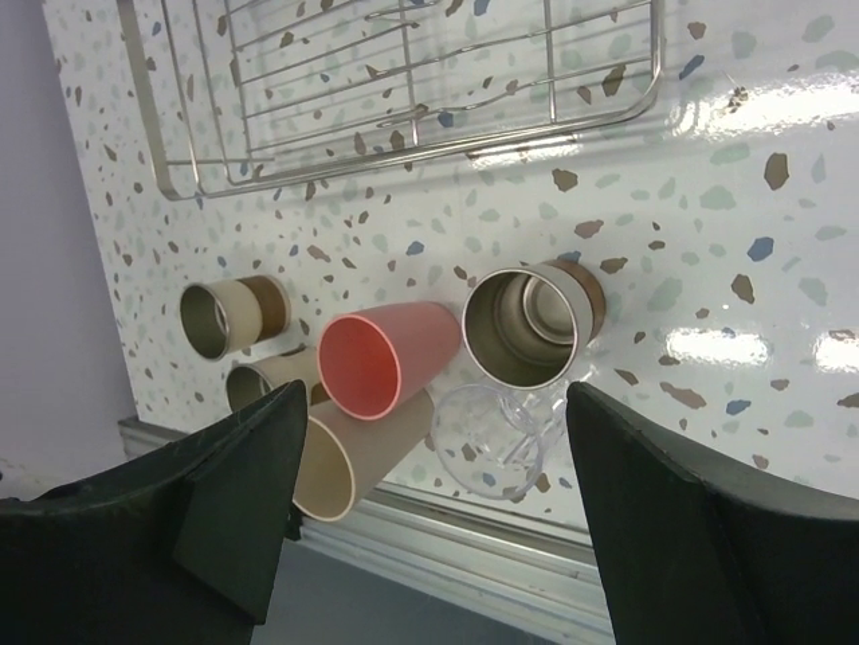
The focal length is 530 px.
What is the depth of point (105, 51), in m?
0.62
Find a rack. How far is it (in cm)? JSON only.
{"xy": [309, 90], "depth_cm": 47.4}
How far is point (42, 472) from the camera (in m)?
0.74
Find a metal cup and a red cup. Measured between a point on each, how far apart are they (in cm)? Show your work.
Metal cup: pixel (529, 316), depth ≈ 41.0 cm
Red cup: pixel (377, 375), depth ≈ 42.9 cm
Offset across the image ≈ 12.9 cm
Depth offset = 42.9 − 41.0 = 1.9 cm
Straight-line distance = √(offset across the image² + depth offset²) = √(12.9² + 1.9²) = 13.0 cm
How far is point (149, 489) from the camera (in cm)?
7.3
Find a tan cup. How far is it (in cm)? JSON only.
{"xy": [251, 382], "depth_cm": 51.9}
